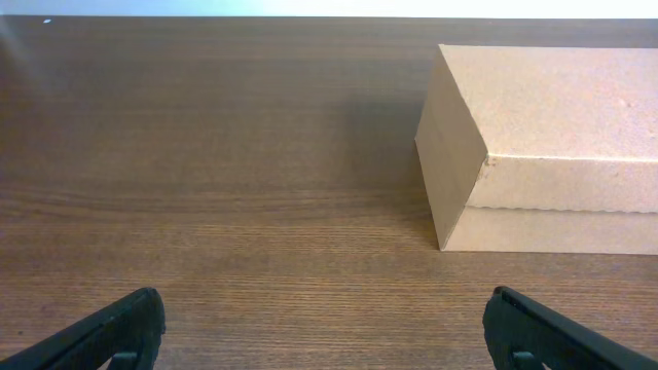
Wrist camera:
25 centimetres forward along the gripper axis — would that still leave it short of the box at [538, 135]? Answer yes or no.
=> no
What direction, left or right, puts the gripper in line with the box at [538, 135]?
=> Right, as far as I can tell.
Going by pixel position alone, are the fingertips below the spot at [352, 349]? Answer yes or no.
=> No.
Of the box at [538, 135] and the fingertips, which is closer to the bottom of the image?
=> The fingertips are nearer the bottom of the image than the box at [538, 135].
